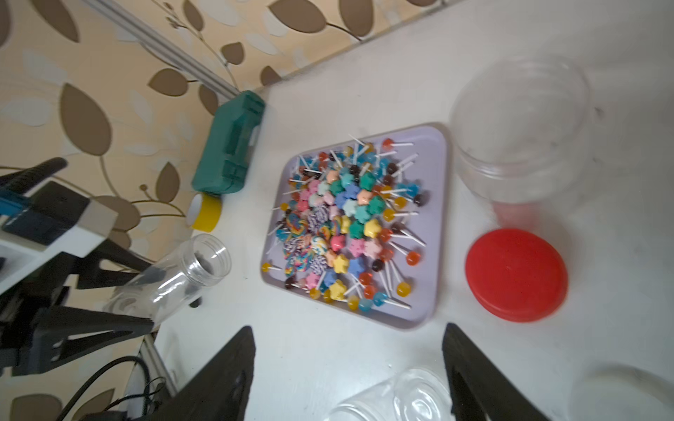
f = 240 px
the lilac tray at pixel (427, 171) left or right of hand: right
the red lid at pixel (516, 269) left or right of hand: right
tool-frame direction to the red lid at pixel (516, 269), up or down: down
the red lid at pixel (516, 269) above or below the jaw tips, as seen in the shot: above
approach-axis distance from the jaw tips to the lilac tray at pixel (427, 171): 0.196 m
